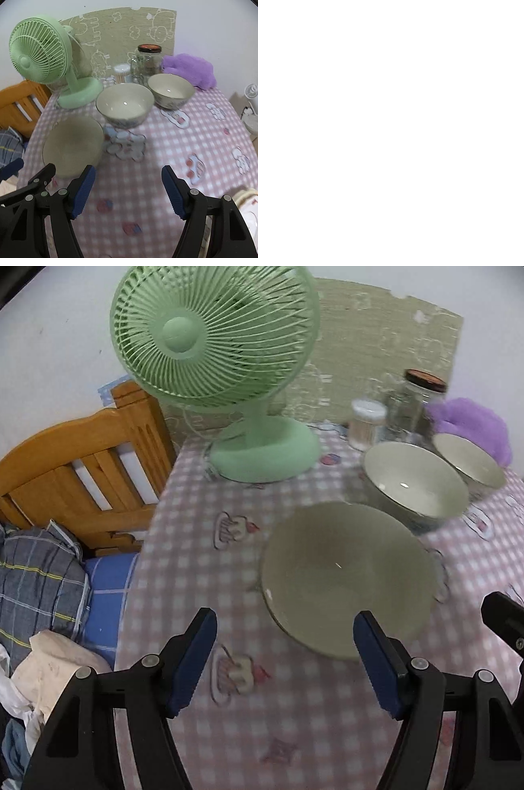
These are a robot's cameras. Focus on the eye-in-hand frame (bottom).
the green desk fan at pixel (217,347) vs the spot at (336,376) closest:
the green desk fan at pixel (217,347)
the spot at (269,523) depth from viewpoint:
11.1in
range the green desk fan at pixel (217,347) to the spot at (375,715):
13.0in
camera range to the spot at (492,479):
9.3in
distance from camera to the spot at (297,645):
7.6in
